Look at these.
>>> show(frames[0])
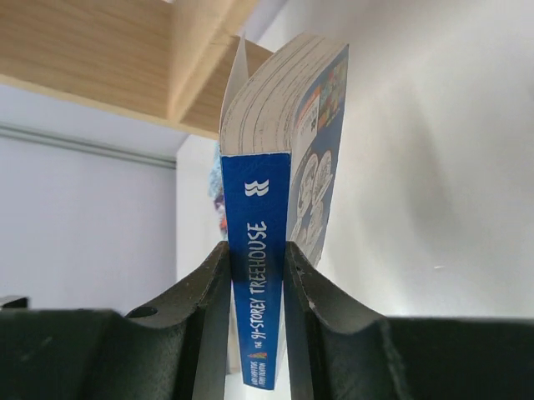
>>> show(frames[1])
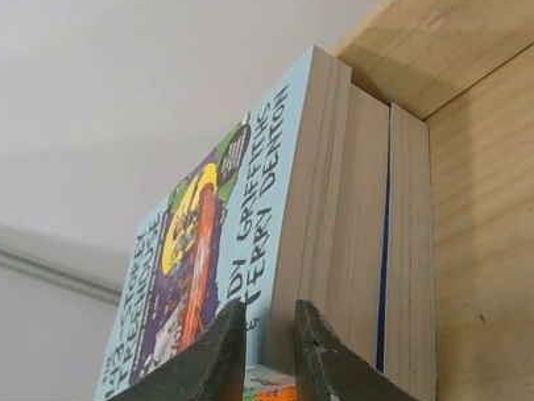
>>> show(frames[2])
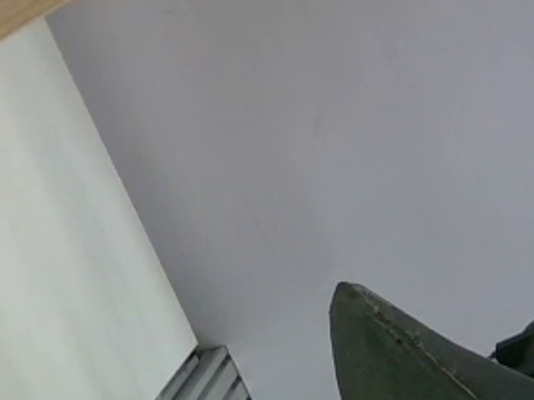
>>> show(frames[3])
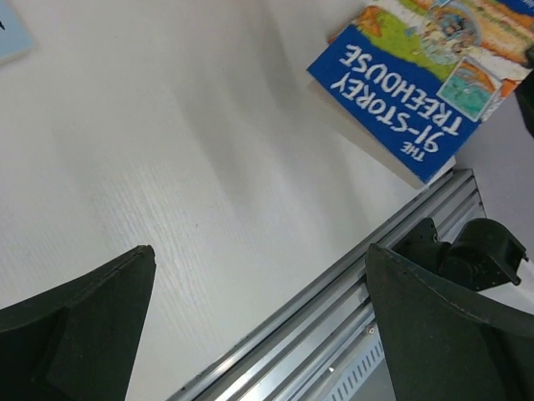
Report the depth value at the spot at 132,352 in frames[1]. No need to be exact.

Approx. 26 centimeters

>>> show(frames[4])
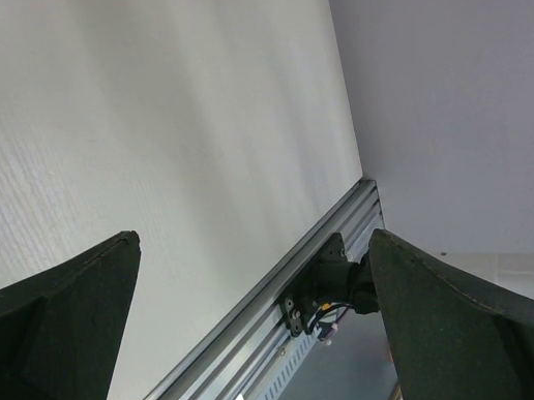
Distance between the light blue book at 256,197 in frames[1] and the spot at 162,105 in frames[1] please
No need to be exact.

Approx. 32 centimeters

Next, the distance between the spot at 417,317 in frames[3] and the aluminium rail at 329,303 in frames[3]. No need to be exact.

Approx. 38 centimeters

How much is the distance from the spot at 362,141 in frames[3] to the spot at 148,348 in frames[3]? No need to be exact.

Approx. 25 centimeters

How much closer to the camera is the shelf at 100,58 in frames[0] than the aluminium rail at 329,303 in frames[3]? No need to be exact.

12 centimeters

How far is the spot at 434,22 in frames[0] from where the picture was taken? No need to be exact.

Approx. 34 centimeters

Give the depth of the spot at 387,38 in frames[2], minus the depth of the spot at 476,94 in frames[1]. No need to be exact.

56 centimeters

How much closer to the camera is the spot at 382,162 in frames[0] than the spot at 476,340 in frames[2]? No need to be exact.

47 centimeters

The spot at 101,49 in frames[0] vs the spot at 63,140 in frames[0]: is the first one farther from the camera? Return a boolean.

False

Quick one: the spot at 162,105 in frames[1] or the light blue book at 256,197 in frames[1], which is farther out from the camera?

The spot at 162,105 in frames[1]

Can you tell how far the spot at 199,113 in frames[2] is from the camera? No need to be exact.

Approx. 83 centimeters

